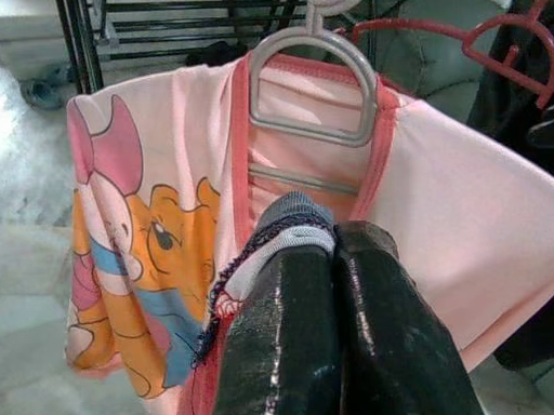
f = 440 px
Of pixel (286, 296) and the pink cartoon shirt seen at (158, 223), the one nearer the lens is pixel (286, 296).
Of pixel (355, 288) and pixel (269, 195), the one nearer the lens is pixel (355, 288).
Seen from the camera, pixel (61, 279) lies at a depth of 91.5 cm.
Of the two, pixel (220, 125) and pixel (367, 344), the farther is pixel (220, 125).
Seen from the camera, pixel (513, 98) lies at a depth of 47.2 cm.
